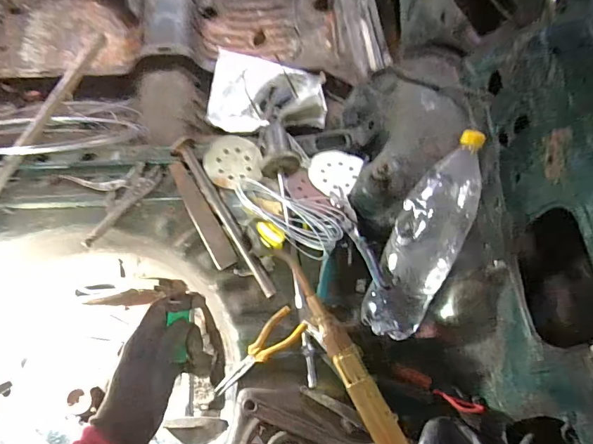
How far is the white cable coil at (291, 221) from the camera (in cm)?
76.4
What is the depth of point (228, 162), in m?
0.82
